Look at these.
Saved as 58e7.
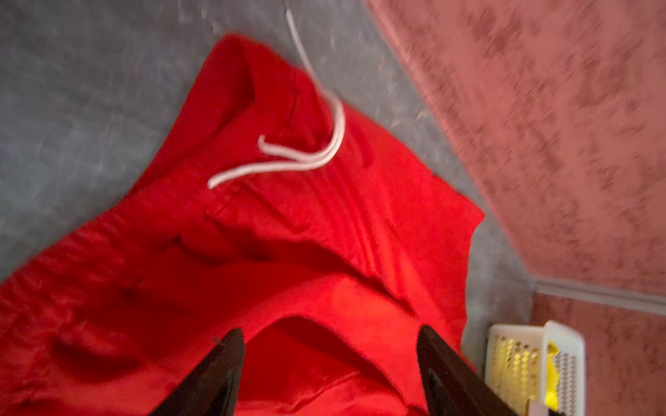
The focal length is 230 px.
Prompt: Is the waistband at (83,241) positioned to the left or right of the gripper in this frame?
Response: left

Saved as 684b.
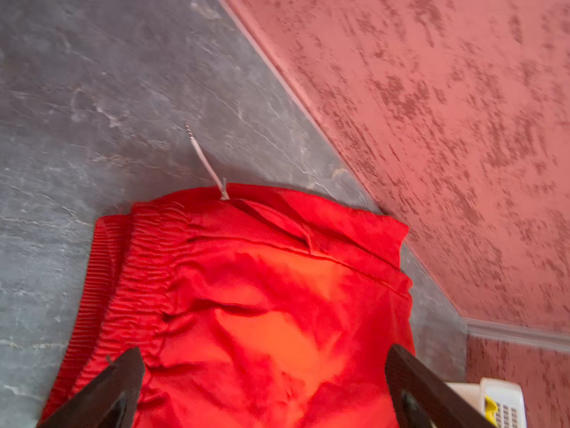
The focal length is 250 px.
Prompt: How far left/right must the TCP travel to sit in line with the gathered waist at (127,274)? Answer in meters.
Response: 0.090 m left

